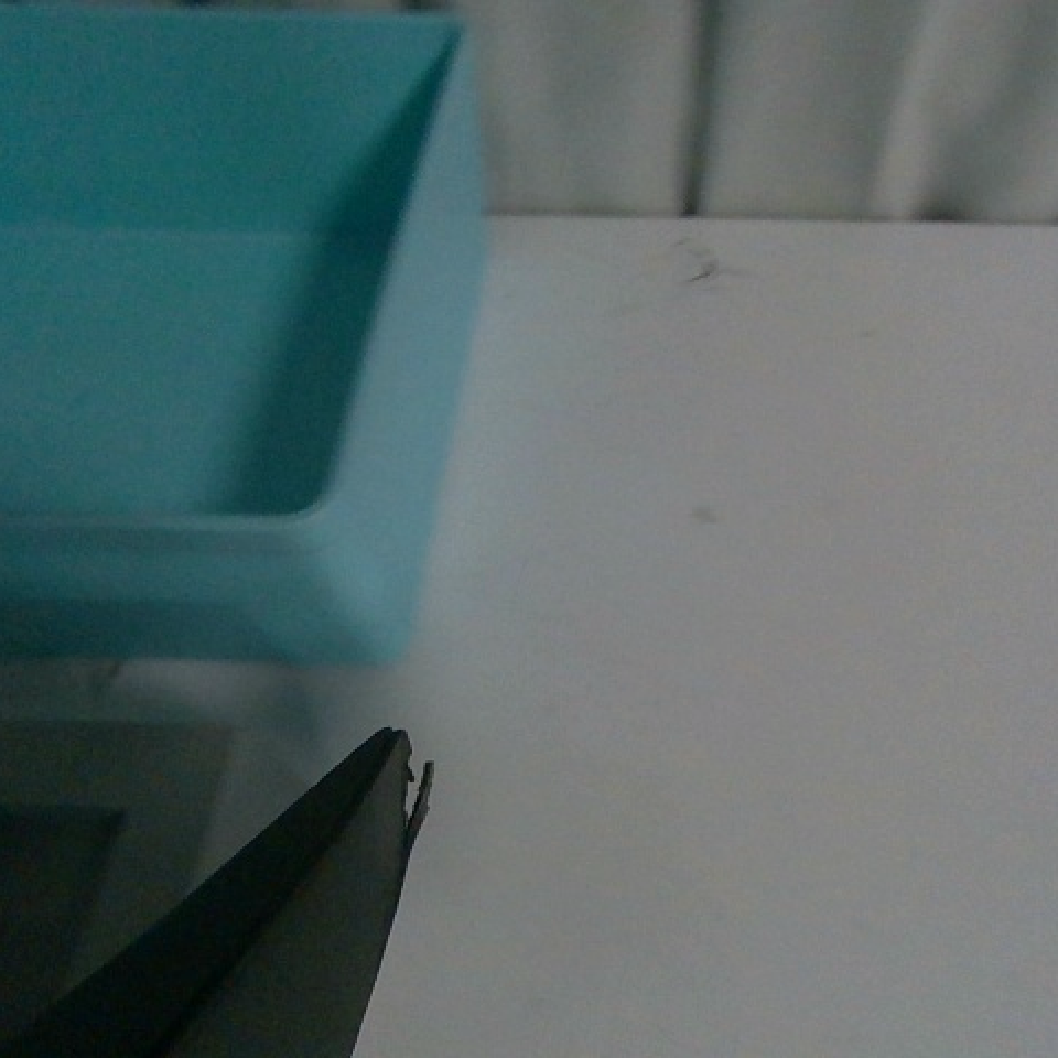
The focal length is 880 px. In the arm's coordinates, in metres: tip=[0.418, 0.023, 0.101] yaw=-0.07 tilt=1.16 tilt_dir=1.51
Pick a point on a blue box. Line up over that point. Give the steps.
Blue box: at (208, 461)
Going straight down, the gripper lands at: (681, 1004)
Offset right in the picture ≈ -0.190 m
Offset up in the picture ≈ 0.188 m
Picture right, in the arm's axes = (cos(yaw), sin(yaw)) = (cos(-0.07), sin(-0.07)) = (0.998, -0.070)
Picture up, in the arm's axes = (-sin(yaw), cos(yaw)) = (0.070, 0.998)
Move = offset right × picture right + offset up × picture up = -0.190 × (0.998, -0.070) + 0.188 × (0.070, 0.998) = (-0.176, 0.201) m
New position = tip + move = (0.418, 0.023) + (-0.176, 0.201) = (0.242, 0.224) m
Length of the move = √((-0.176)² + 0.201²) = 0.267 m
Lined up to begin with (within 0.02 m)? 0.267 ≥ 0.02, so no
